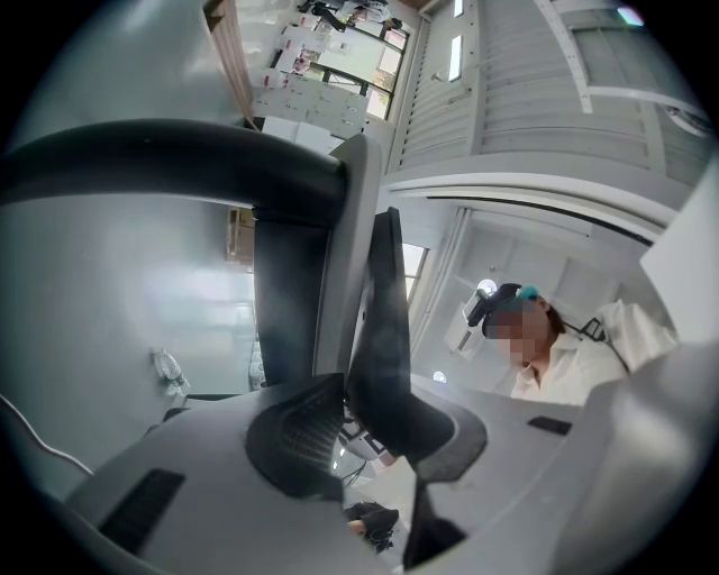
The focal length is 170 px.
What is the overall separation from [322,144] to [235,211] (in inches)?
65.15

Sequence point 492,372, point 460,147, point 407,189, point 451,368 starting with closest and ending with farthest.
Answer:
point 460,147 < point 407,189 < point 492,372 < point 451,368

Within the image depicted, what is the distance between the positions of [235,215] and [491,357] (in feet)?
20.912

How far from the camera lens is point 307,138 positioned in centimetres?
190.4

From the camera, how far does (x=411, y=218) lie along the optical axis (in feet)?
12.245

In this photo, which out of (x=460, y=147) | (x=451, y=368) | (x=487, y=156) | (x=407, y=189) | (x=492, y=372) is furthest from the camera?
(x=451, y=368)

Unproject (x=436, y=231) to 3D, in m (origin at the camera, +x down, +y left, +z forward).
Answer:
(-1.570, -1.997, 4.218)

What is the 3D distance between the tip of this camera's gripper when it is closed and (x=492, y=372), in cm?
592.3

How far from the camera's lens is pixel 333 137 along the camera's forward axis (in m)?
2.138

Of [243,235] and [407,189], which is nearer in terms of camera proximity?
[243,235]

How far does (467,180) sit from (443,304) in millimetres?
4314

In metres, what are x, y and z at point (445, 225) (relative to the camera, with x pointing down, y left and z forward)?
(-1.796, -2.295, 4.238)

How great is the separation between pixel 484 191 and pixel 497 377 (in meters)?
4.994

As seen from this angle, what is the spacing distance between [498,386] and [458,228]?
4.681 metres

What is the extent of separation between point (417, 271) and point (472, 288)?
1665 mm

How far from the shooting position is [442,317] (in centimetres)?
537.4

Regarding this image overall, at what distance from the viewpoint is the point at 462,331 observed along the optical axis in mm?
4273

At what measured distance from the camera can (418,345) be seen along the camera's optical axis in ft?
18.059

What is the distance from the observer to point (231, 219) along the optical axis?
1.471 meters

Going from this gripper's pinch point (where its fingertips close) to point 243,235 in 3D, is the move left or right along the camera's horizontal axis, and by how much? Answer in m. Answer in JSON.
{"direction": "left", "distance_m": 1.320}

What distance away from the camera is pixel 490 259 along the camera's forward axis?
4.035 metres

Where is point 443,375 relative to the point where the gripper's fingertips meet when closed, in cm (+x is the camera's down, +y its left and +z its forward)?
(256.0, -246.7, 447.1)

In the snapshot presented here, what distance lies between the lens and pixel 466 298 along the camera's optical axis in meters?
4.444

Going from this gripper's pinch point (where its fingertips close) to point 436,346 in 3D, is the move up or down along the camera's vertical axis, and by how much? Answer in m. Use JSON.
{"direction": "down", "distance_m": 1.990}

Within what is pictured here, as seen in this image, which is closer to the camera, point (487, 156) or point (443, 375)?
point (487, 156)

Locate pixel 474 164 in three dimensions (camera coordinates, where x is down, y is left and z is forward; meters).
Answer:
(-1.363, -1.217, 1.384)
